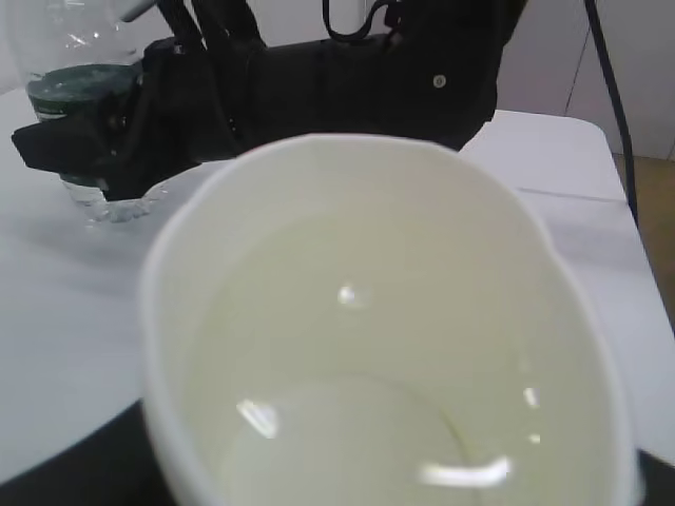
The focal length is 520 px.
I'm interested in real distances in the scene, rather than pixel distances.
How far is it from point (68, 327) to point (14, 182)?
0.171 m

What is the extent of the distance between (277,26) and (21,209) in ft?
1.666

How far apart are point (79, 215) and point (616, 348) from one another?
32.1 cm

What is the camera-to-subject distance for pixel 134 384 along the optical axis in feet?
0.763

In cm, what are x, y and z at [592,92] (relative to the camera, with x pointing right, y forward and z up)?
(86.7, 178.2, 48.9)

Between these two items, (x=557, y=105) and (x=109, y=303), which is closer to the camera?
(x=109, y=303)

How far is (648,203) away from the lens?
5.374 feet

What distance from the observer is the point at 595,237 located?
327 millimetres

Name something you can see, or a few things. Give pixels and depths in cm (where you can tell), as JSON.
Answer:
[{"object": "bottle", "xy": [79, 94], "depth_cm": 25.7}, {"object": "cup", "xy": [380, 326]}]

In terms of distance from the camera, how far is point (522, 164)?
1.319 ft

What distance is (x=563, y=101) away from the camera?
1.822m

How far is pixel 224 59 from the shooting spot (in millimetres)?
244

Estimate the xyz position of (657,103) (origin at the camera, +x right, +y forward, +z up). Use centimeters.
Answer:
(106.5, 174.3, 44.0)

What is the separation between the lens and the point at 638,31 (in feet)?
5.394

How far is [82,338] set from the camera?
25.4cm

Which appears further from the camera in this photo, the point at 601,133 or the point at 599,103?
the point at 599,103

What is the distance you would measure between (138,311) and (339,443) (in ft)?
0.453

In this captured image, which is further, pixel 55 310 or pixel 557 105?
pixel 557 105
